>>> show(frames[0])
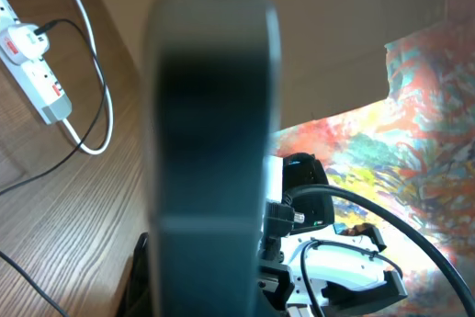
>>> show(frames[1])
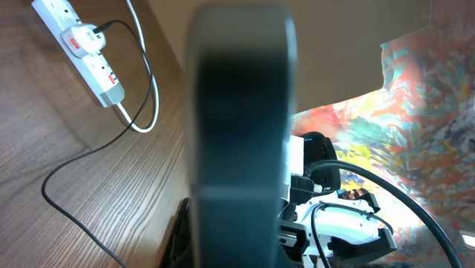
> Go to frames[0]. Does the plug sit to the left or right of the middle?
Left.
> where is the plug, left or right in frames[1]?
Left.
